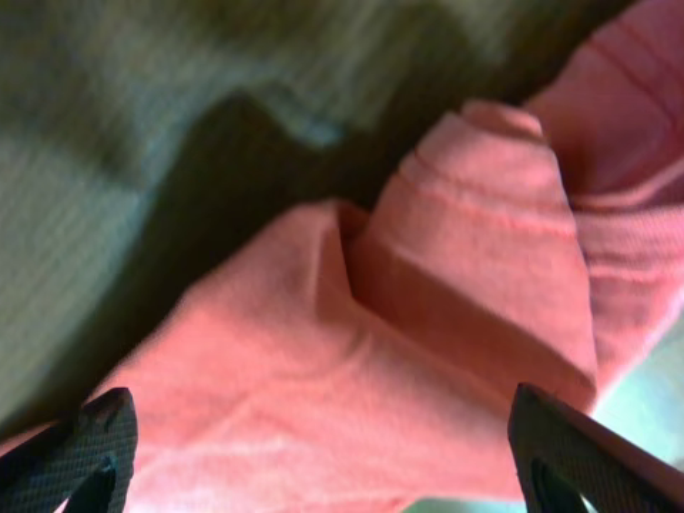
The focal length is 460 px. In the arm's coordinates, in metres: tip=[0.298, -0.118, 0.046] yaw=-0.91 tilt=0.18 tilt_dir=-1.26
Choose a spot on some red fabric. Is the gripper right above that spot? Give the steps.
Red fabric: at (325, 375)
Going straight down, the gripper lands at: (310, 384)
Error right in the picture ≈ 0.003 m
Error up in the picture ≈ 0.003 m
Picture right, in the arm's axes = (cos(yaw), sin(yaw)) = (cos(-0.91), sin(-0.91)) = (0.614, -0.790)
Picture up, in the arm's axes = (-sin(yaw), cos(yaw)) = (0.790, 0.614)
Move = error right * picture right + error up * picture up = 0.003 * (0.614, -0.790) + 0.003 * (0.790, 0.614) = (0.004, -0.001) m
New position = tip + move = (0.298, -0.118) + (0.004, -0.001) = (0.302, -0.119) m
Distance to move = sqrt(0.004^2 + (-0.001)^2) = 0.004 m
Lined up (within 0.02 m)? 0.004 < 0.02, so yes
